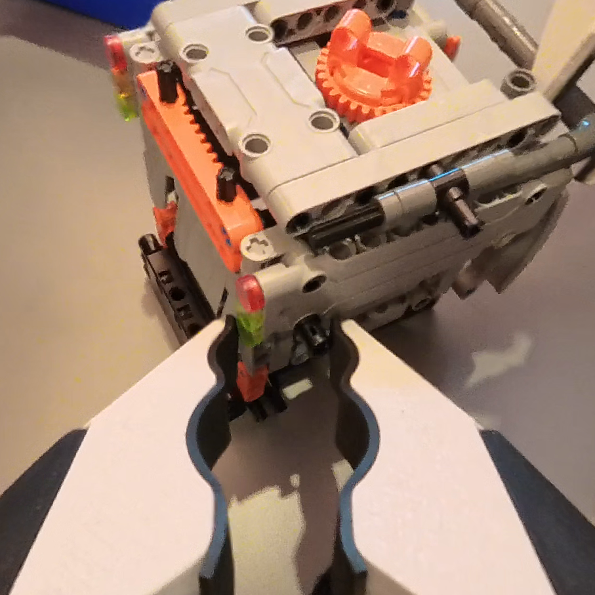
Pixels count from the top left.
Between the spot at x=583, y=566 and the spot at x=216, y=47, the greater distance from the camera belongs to the spot at x=216, y=47.
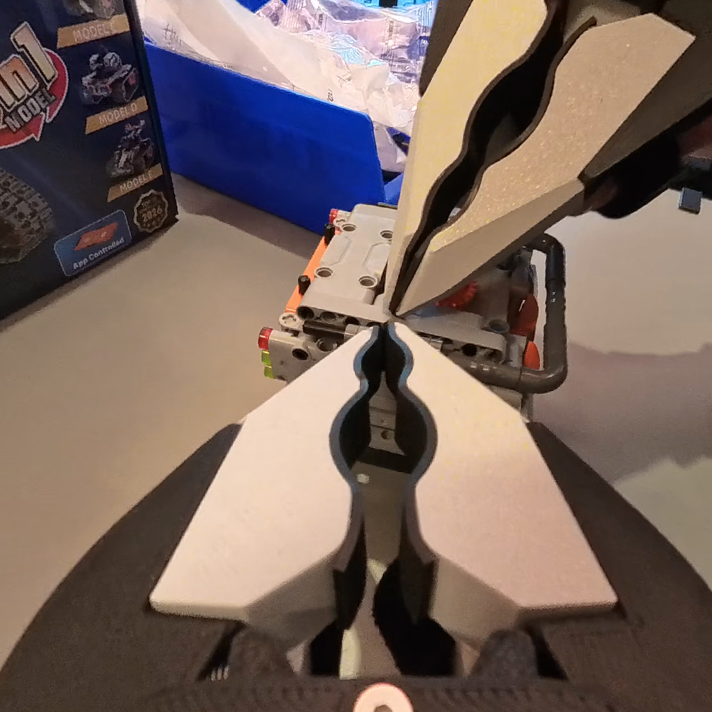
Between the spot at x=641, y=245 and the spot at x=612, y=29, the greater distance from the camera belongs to the spot at x=641, y=245.
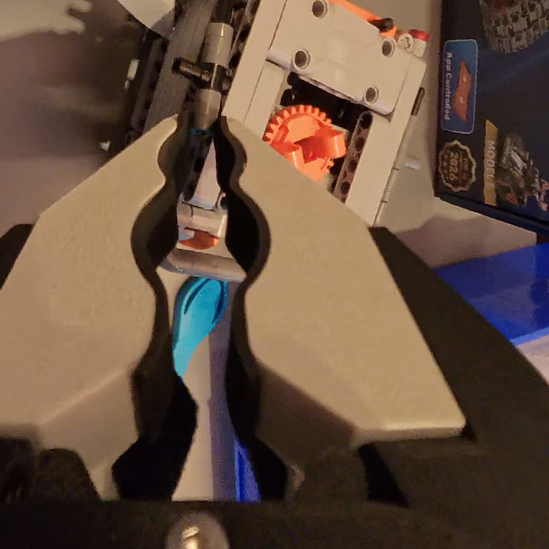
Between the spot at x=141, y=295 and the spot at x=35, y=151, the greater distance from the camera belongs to the spot at x=35, y=151.
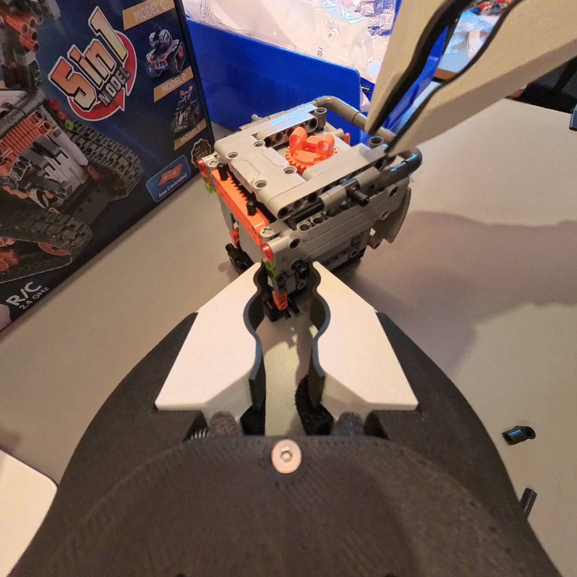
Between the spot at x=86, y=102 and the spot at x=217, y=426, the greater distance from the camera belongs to the spot at x=86, y=102.
